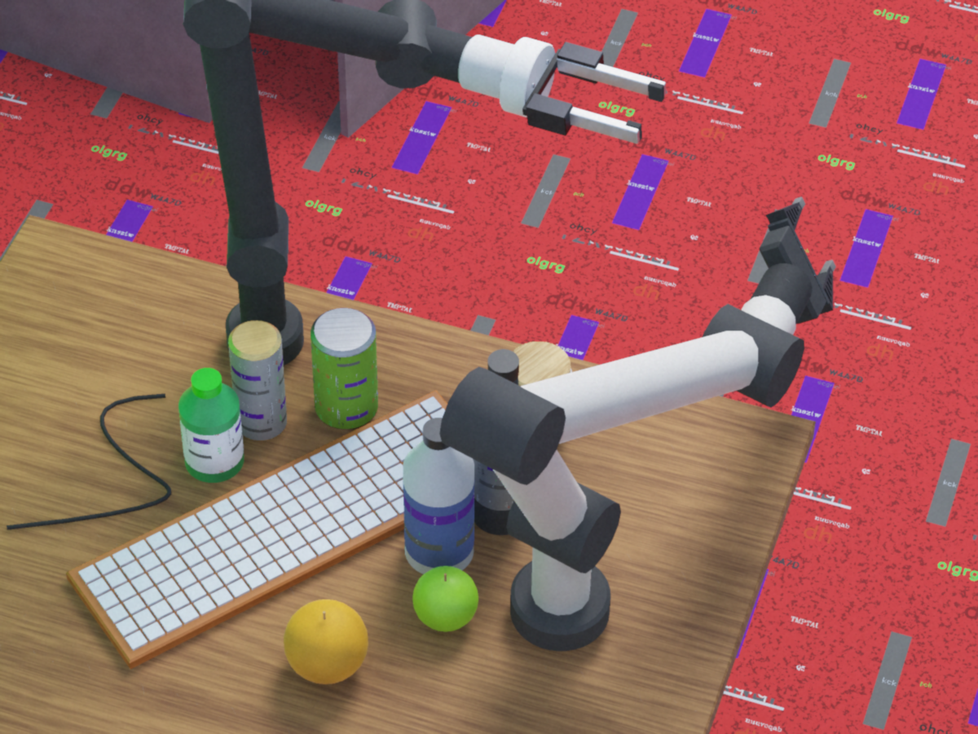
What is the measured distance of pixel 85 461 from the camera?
115.66 inches

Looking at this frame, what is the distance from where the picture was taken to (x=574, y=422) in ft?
8.198

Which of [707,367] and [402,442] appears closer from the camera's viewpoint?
[707,367]

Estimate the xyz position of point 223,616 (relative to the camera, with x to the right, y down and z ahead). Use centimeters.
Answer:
(-25.9, 24.3, 279.8)

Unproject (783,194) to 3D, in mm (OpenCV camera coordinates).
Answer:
(448, -262, 4360)

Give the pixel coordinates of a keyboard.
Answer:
(254,538)

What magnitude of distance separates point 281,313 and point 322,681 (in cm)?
44.6

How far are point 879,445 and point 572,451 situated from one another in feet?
3.870

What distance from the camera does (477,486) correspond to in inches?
111.78

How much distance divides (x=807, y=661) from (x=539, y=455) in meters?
1.430

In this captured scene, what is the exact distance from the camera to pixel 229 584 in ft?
9.248

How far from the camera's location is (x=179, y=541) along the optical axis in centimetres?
285.0

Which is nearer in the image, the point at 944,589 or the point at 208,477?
the point at 208,477

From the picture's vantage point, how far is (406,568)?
285.1 centimetres

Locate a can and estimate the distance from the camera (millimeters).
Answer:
(258, 379), 2879 millimeters

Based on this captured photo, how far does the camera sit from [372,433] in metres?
2.943

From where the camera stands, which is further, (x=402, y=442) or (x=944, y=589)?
(x=944, y=589)

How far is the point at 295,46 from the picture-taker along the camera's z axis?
4569mm

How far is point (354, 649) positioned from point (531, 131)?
185.0 centimetres
